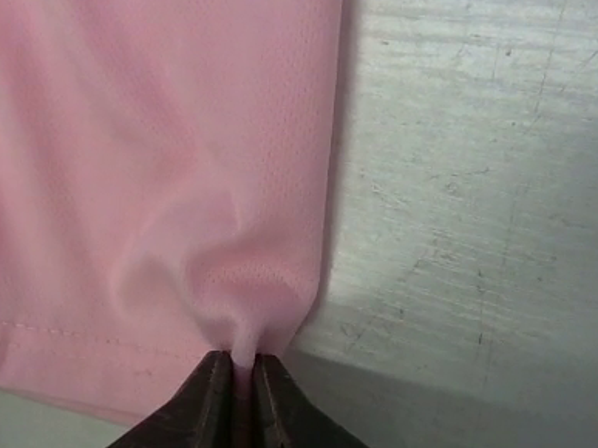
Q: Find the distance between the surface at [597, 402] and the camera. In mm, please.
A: 123 millimetres from the camera.
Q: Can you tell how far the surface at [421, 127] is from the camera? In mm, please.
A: It's about 133 millimetres away.
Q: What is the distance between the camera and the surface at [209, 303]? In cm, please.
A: Looks like 15.4 centimetres.
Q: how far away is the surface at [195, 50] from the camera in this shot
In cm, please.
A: Approximately 15.3 centimetres.
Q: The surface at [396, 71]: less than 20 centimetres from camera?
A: Yes
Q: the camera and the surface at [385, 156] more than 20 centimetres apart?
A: No
